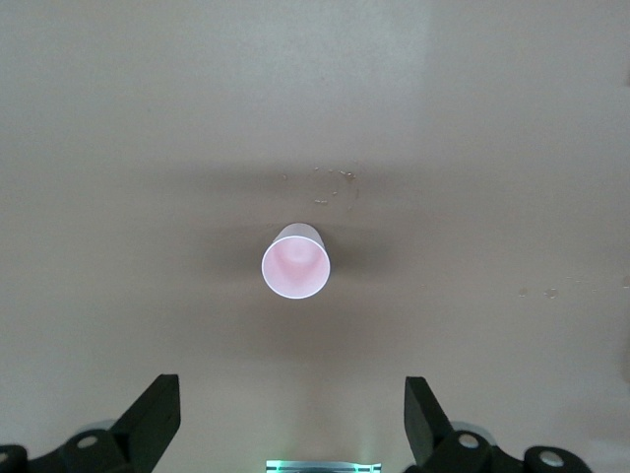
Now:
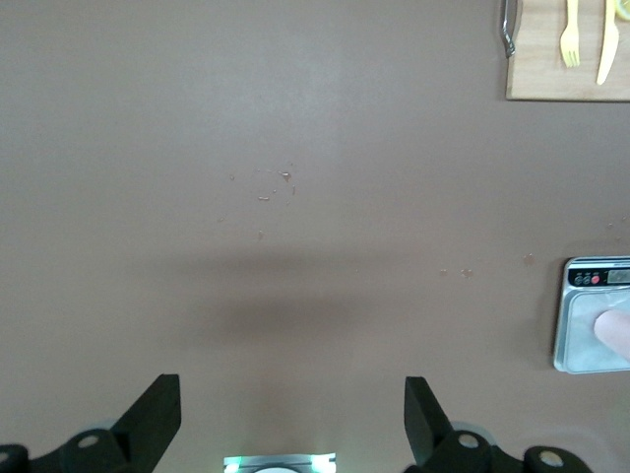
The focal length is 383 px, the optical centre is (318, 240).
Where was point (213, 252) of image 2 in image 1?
[260, 260]
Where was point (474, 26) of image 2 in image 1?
out of view
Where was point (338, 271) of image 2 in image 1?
[401, 285]
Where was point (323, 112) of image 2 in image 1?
[400, 100]
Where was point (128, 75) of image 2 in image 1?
[162, 49]
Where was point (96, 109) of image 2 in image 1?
[126, 92]
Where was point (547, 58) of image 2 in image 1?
out of view
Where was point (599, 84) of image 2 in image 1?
out of view
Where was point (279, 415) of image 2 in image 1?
[325, 425]
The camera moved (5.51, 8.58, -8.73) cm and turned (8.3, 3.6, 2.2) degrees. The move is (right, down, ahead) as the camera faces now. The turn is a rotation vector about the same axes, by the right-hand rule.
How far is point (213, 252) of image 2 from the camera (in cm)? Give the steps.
Match in image 1: (260, 260)
Lens distortion: small
Without the rotation = (260, 260) rotated by (-8.3, -3.6, -2.2) degrees = (236, 320)
Shift in y = 320 - 252 = 68 px
Pixels from centre = 320 - 240 = 80 px
Depth = (focal length * move down - pixels from centre * move ahead) / shift = (383 * 8.58 - 80 * (-8.73)) / 68 = (3286.14 - (-698.4)) / 68 = 3984.54 / 68 = 58.6 cm
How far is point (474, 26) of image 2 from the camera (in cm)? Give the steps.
Match in image 1: out of view, so can't triangulate
Depth ≈ 54.5 cm
